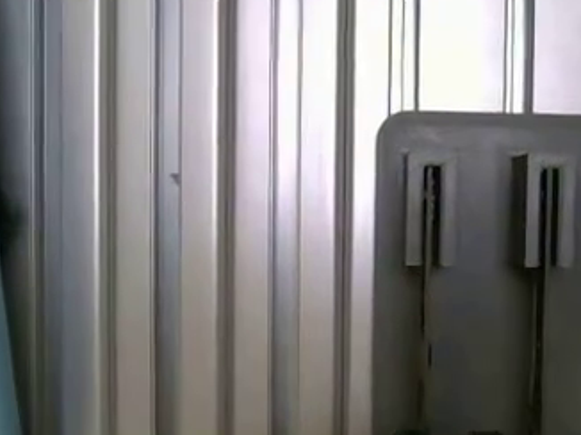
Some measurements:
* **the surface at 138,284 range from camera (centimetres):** 25.0
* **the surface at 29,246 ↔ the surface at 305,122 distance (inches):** 4.1
